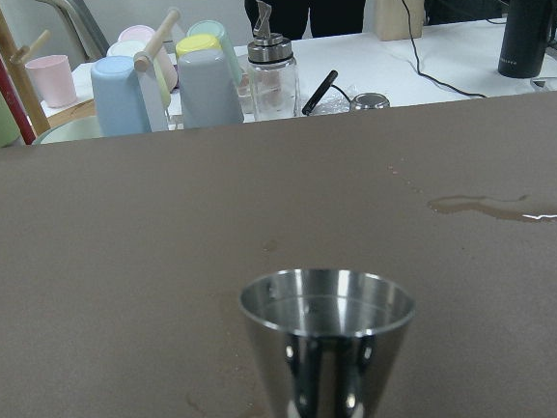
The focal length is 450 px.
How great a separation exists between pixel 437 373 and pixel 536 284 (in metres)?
0.092

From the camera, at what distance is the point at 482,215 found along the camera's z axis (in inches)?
12.61

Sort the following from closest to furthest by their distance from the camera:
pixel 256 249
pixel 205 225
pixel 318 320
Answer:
pixel 318 320 → pixel 256 249 → pixel 205 225

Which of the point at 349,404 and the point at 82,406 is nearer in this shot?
the point at 349,404

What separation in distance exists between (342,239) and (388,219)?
0.134 feet

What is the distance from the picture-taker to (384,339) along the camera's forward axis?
0.489 feet

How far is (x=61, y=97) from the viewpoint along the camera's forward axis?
0.861 m

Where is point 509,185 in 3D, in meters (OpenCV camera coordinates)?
(0.179, -0.018, 0.347)

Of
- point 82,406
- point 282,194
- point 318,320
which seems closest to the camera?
point 318,320

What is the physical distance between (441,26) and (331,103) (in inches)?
20.44

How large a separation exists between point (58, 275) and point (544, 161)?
387 mm

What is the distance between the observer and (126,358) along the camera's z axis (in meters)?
0.249

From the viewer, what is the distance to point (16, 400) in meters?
0.235

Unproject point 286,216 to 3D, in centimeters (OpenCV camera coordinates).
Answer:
(0.6, 0.6, 34.2)

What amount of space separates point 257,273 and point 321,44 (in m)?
0.871

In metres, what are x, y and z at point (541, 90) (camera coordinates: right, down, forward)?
(0.399, -0.181, 0.676)

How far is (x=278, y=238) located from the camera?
1.055 ft

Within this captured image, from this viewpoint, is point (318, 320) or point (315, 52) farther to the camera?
point (315, 52)

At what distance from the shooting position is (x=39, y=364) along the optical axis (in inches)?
9.93

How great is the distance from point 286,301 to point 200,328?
0.097m

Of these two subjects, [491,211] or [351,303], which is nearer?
[351,303]

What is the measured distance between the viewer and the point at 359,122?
46.3 cm

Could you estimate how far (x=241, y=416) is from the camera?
21.5 cm
